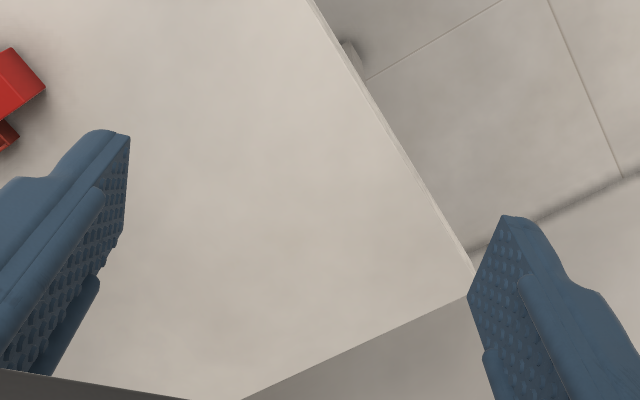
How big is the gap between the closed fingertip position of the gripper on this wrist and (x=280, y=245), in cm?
47.9

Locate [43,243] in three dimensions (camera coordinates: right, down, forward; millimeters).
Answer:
(-47, 7, 98)

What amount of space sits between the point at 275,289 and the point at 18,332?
1.866ft

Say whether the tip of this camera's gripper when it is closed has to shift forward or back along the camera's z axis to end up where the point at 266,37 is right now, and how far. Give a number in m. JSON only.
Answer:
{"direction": "forward", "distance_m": 0.371}

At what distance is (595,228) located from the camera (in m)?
1.36

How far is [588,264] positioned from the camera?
1.28 m

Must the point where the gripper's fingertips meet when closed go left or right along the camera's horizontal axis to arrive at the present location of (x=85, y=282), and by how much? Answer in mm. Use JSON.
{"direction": "left", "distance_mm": 48}

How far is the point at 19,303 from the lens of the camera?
0.284 ft

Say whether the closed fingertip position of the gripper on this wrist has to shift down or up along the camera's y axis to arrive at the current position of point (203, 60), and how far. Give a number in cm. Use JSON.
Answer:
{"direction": "up", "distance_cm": 13.3}

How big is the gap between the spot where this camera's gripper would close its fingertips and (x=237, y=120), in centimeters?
42.3

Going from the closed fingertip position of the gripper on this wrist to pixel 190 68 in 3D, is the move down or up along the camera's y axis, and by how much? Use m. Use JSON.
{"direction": "up", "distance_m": 0.127}

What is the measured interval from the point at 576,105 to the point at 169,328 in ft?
3.56

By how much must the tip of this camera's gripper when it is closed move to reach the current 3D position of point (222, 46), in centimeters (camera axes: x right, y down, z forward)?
(-8.6, -14.4, 37.5)

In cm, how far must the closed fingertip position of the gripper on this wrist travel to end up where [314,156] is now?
42.8

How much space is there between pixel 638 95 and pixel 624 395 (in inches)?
56.86

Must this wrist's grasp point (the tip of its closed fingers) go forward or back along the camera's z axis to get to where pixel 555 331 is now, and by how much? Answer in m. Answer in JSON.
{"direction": "back", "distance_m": 0.042}

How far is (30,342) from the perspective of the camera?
9.9 cm

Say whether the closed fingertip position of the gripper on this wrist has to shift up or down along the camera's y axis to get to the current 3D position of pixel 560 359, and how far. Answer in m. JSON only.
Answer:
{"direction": "down", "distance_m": 0.023}

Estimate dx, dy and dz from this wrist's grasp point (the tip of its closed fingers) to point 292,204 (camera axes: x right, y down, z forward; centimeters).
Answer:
(-2.6, -0.1, 45.1)

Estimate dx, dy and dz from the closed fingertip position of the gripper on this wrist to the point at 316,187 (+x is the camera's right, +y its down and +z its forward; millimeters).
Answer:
(-1, -18, 442)
